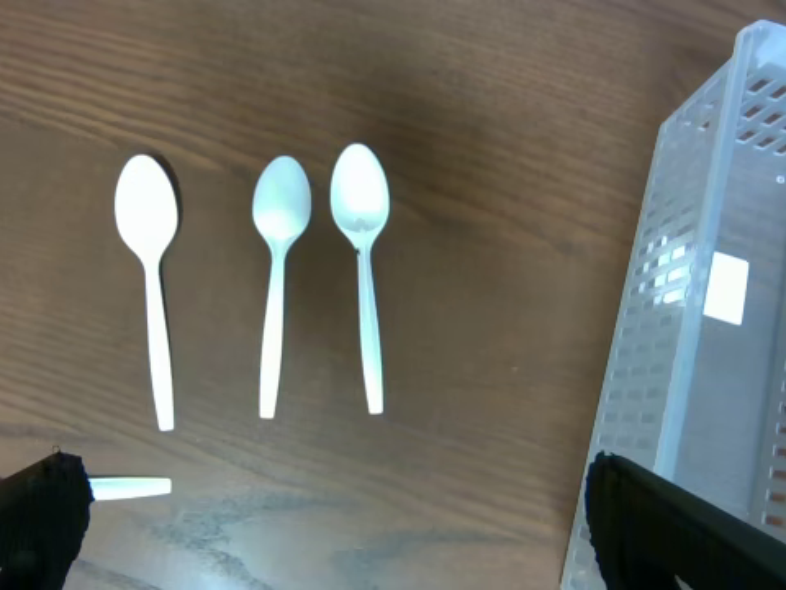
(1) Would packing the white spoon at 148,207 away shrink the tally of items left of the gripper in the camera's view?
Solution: Yes
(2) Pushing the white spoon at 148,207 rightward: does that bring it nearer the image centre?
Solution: Yes
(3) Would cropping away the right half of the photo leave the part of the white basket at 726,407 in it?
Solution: No
